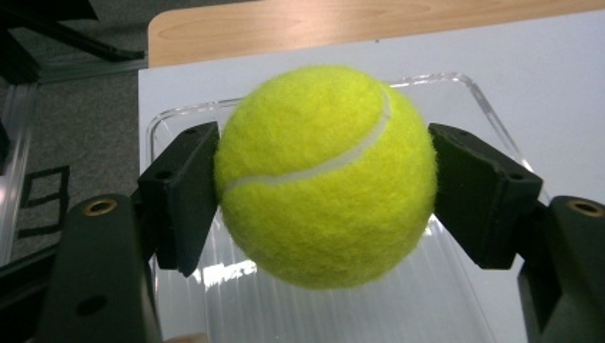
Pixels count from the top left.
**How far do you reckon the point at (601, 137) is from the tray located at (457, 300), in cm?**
Roughly 18.3 centimetres.

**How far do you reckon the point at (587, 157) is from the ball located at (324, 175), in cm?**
Roughly 25.3 centimetres.

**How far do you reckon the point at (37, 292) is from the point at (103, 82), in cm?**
Roughly 125.3 centimetres.

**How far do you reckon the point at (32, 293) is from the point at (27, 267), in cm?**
Roughly 0.6 centimetres.

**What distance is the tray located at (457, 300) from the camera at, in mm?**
Depth: 175 millimetres.

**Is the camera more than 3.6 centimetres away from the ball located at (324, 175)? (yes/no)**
yes

